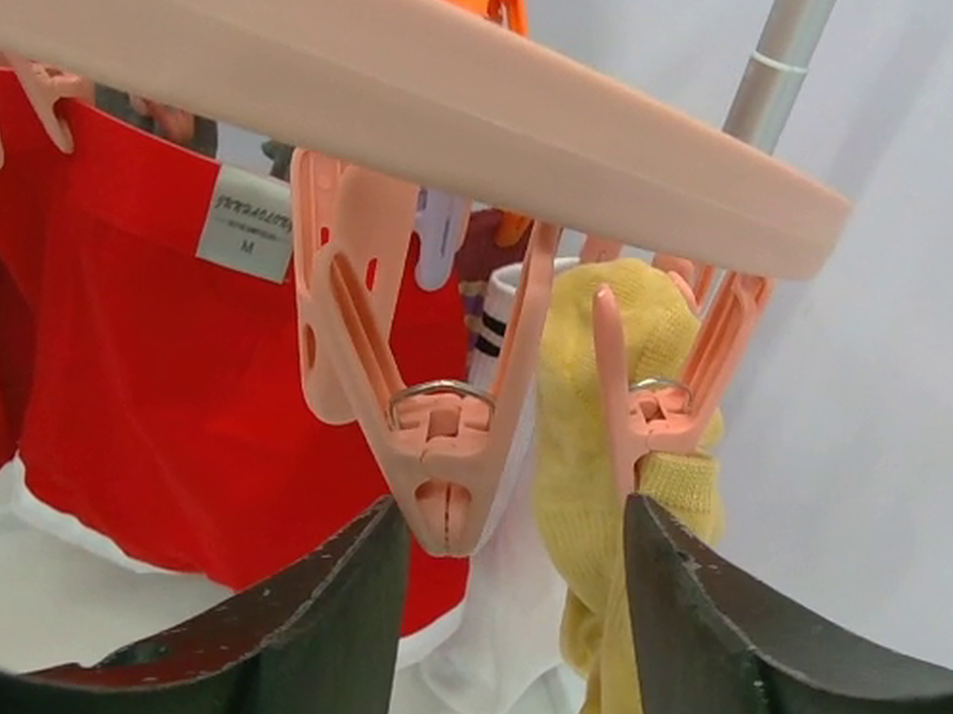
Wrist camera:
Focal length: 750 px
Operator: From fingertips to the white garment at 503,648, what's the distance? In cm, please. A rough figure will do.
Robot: 27
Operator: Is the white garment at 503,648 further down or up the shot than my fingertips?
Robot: down
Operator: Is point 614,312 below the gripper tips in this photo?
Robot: no
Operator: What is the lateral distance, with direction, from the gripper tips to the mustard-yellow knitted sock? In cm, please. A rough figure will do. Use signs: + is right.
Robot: 3
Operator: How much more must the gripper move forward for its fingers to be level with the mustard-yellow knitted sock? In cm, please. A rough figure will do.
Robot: 5
